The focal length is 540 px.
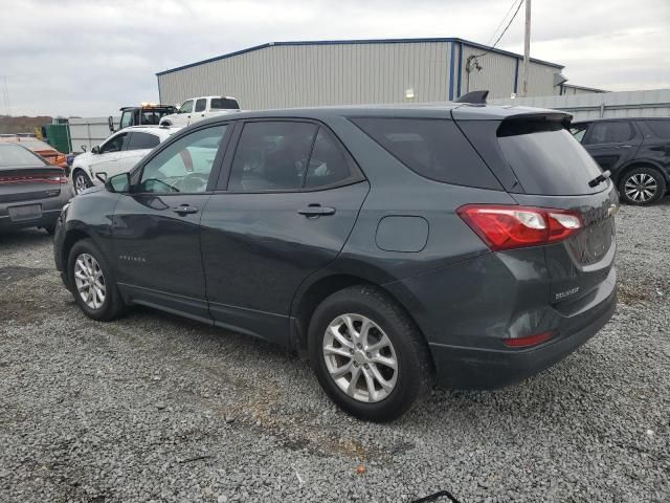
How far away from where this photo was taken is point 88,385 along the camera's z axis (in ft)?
11.5

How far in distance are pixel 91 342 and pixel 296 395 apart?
6.21ft

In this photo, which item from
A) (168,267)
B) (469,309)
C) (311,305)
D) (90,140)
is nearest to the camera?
(469,309)

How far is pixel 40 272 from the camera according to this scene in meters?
6.43

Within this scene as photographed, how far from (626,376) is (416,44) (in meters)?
24.3

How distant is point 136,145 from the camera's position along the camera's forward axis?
1073 cm

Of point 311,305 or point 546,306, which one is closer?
point 546,306

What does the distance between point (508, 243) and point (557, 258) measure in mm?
273

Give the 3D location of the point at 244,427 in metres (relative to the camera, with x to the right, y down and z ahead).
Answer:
(-0.50, 0.97, 3.00)

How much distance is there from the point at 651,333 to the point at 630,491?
2.09 m

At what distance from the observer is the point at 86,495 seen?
2.47 m

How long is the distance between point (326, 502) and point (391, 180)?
1567 millimetres

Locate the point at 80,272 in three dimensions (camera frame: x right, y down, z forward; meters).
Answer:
(-2.21, 0.19, 4.71)

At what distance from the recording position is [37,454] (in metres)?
2.77

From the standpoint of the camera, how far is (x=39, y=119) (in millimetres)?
77000

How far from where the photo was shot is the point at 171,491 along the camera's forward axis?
2.48 meters

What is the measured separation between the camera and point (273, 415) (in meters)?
3.12

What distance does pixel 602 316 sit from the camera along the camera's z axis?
2.95 metres

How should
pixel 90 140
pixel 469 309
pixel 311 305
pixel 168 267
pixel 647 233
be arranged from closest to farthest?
pixel 469 309, pixel 311 305, pixel 168 267, pixel 647 233, pixel 90 140

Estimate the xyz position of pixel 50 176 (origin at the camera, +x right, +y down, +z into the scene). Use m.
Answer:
(-4.18, -1.10, 7.98)

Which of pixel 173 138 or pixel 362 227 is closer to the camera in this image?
pixel 362 227

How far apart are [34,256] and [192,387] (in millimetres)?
5041

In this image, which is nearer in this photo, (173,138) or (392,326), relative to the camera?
(392,326)
